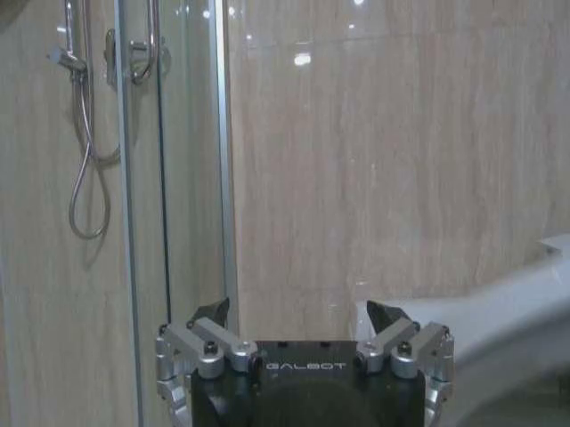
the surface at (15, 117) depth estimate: 1.040 m.
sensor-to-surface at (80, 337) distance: 1.024 m.
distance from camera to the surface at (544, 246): 0.816 m.
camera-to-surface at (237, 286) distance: 0.986 m.
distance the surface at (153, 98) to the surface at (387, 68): 0.687 m.
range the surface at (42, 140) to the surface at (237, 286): 0.806 m.
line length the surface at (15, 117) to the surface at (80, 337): 0.640 m.
